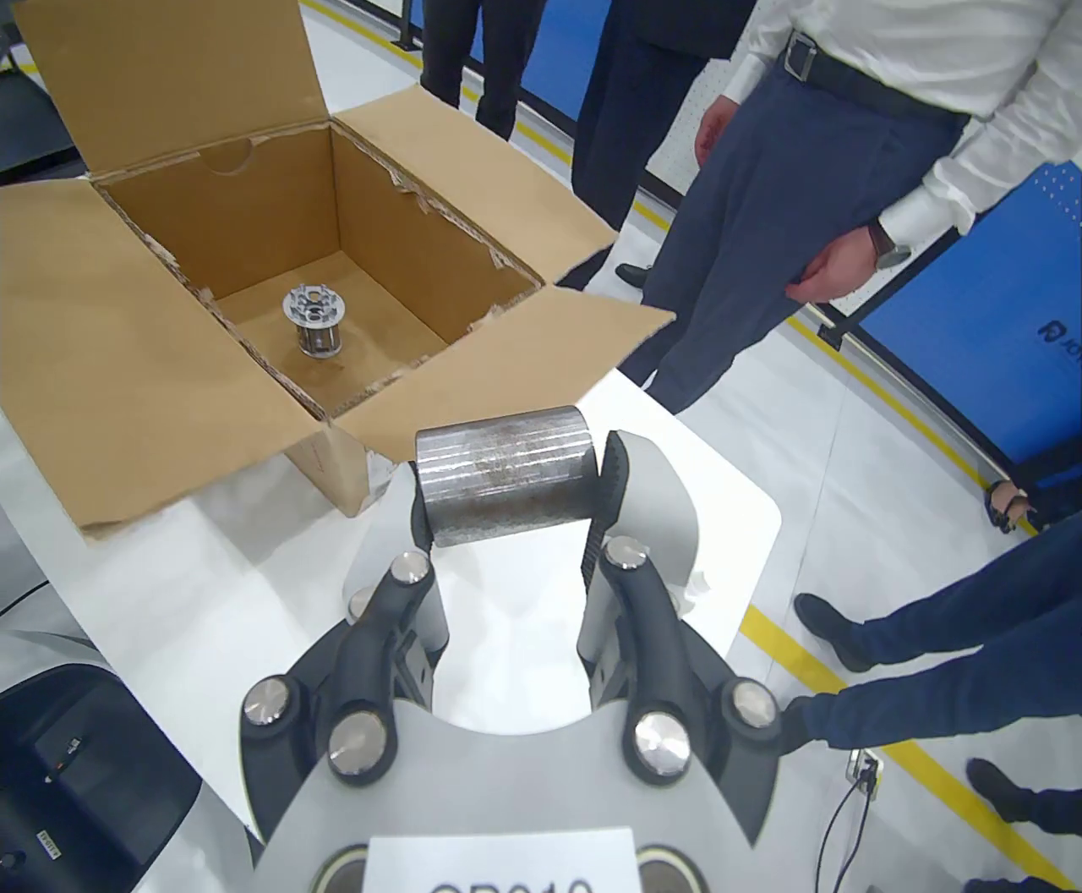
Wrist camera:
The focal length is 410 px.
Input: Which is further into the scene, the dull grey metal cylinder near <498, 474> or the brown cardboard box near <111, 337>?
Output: The brown cardboard box, it's more distant.
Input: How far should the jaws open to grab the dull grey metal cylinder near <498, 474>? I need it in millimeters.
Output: The dull grey metal cylinder near <498, 474>: about 34 mm.
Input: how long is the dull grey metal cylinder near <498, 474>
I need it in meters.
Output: Roughly 0.050 m.
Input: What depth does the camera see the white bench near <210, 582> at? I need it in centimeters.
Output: About 32.0 cm.
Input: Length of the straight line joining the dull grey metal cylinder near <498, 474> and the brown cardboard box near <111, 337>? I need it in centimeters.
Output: Close to 24.9 cm.
